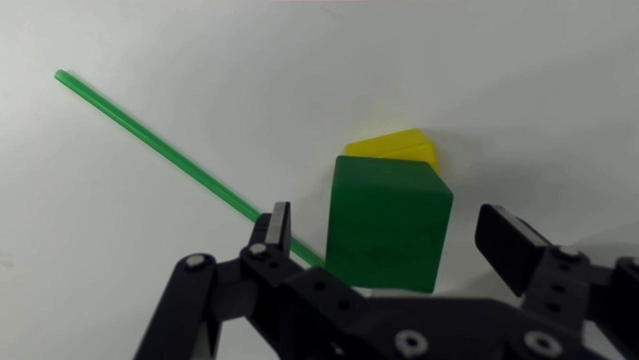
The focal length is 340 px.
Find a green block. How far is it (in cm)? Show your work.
Position in the image: (389, 235)
Opposite edges: (329, 218), (446, 229)
Size in the image = sqrt((446 - 329)^2 + (229 - 218)^2) = 118 px
Actual size ≈ 5.0 cm
Distance from the camera = focal length * actual size / size in the image = 340 * 5.0 / 118 = 14.4 cm
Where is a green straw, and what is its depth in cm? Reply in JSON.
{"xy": [194, 173], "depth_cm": 24.9}
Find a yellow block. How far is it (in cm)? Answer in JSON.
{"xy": [391, 143], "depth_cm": 20.6}
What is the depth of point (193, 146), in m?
0.246
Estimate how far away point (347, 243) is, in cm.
15.6
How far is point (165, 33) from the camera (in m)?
0.223
